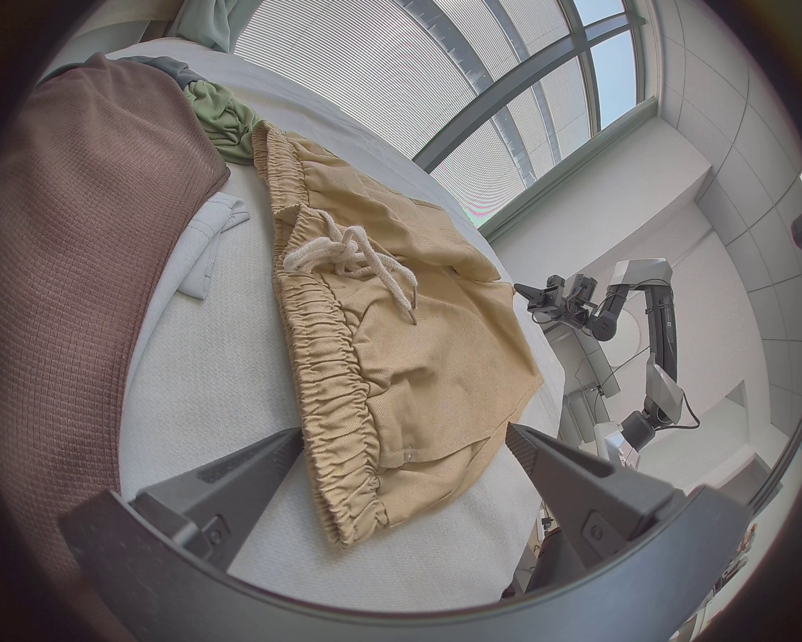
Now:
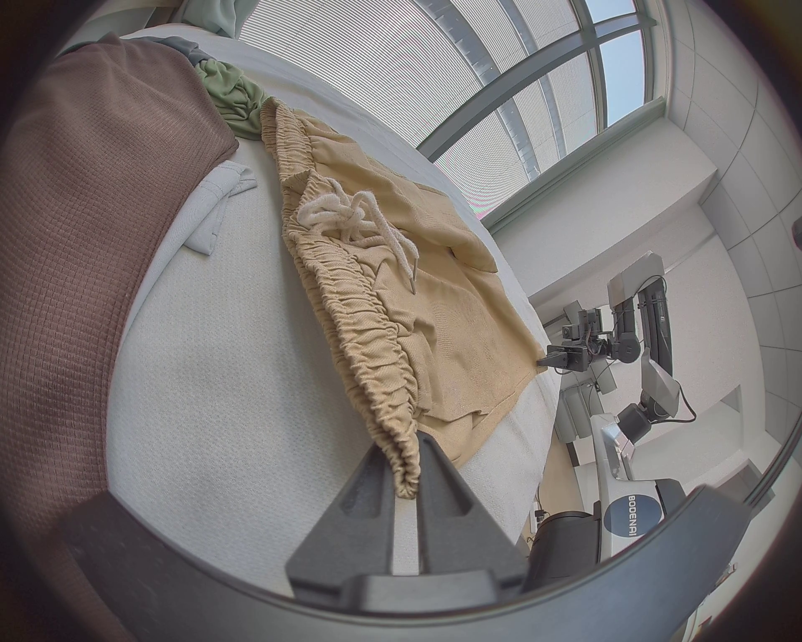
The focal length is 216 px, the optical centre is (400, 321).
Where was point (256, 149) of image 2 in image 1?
[248, 175]
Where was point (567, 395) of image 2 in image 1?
[570, 400]
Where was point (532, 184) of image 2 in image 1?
[529, 190]
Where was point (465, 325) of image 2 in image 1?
[465, 347]
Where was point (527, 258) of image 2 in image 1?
[527, 264]
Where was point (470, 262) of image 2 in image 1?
[472, 275]
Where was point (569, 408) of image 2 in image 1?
[573, 411]
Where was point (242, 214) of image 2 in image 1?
[235, 250]
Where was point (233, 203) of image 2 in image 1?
[225, 239]
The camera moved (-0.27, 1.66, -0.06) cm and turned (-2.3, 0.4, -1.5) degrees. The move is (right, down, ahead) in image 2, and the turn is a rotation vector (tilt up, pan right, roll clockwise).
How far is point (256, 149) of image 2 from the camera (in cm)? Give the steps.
In image 1: (248, 175)
Lens distortion: too large to triangulate
Depth by eye ≈ 14.2 cm
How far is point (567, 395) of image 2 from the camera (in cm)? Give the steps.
In image 1: (570, 400)
Lens distortion: too large to triangulate
Depth by eye ≈ 185.2 cm
